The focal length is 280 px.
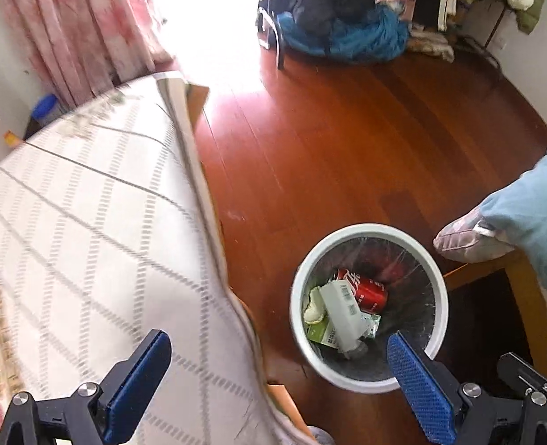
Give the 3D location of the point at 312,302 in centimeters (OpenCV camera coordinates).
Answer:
(6.8, 14.0, 46.2)

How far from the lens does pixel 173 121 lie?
0.31 meters

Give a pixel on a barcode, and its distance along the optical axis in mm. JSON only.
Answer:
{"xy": [340, 312], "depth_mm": 454}

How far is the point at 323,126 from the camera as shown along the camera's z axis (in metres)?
0.86

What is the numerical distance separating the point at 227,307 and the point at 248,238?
0.46 metres

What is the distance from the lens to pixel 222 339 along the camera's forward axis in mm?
191

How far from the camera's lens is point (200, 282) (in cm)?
20.8

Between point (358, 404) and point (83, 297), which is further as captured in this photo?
point (358, 404)

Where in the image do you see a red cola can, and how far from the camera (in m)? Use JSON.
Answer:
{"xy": [367, 292], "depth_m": 0.488}

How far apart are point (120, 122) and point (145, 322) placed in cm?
24.0

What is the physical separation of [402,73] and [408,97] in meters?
0.19

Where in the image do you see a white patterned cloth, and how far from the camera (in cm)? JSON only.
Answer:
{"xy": [75, 263], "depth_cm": 20.9}

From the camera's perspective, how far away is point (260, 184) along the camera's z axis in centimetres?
75.8

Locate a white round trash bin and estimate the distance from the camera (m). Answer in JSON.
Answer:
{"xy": [369, 385], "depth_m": 0.307}

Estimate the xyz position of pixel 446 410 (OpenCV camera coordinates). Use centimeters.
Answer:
(5.1, 5.3, 5.4)

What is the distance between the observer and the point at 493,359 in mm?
532

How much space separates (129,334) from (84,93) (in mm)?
1133

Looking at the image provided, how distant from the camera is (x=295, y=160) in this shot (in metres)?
0.80

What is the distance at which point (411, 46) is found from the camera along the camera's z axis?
112.2 cm

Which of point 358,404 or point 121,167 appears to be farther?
point 358,404

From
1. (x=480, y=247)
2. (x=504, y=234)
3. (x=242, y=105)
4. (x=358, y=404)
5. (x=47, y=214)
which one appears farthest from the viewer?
(x=242, y=105)
